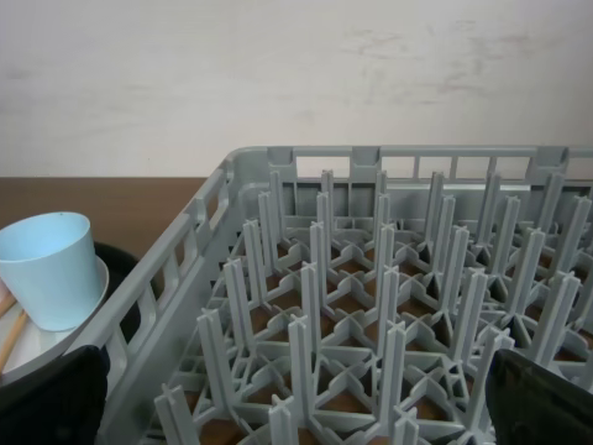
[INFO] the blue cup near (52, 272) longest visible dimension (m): 0.10
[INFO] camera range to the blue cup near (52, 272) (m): 0.31
